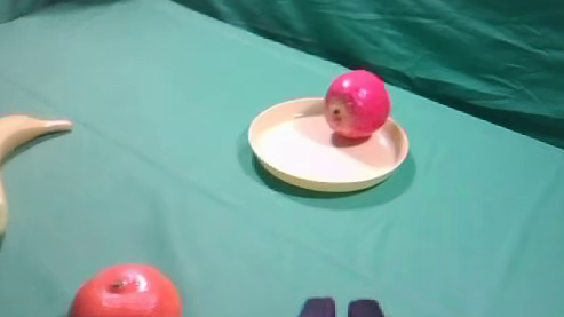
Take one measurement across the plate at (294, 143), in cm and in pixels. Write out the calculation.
Real size ≈ 18.0 cm
Edges: (250, 126), (397, 167)
Size in pixels = √((397 − 250)² + (167 − 126)²) = 153 px
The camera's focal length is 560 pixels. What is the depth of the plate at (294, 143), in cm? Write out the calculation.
Depth = focal length × real size ÷ size in pixels = 560 × 18.0 ÷ 153 = 65.9 cm
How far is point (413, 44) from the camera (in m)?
0.816
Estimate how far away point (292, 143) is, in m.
0.669
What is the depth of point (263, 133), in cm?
67.1
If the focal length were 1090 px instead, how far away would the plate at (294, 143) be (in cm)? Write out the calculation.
Depth = focal length × real size ÷ size in pixels = 1090 × 18.0 ÷ 153 = 128.2 cm
